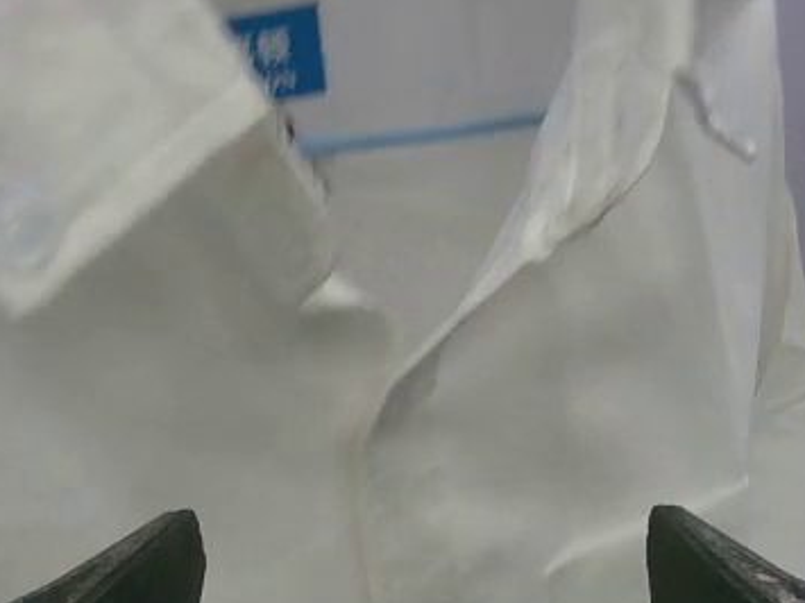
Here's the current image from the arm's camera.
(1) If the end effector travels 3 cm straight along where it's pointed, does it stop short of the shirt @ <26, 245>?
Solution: No.
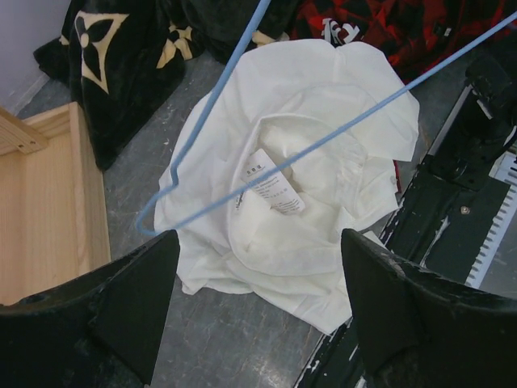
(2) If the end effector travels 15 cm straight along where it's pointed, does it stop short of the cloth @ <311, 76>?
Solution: Yes.
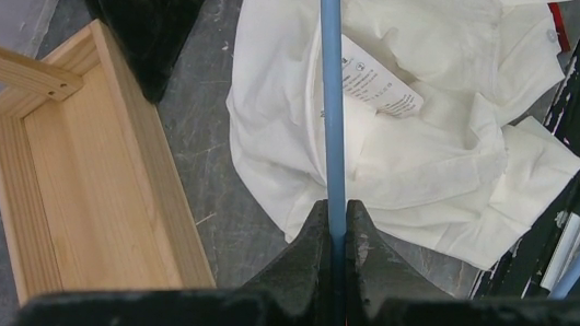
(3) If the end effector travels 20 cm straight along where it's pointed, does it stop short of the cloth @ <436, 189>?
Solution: No.
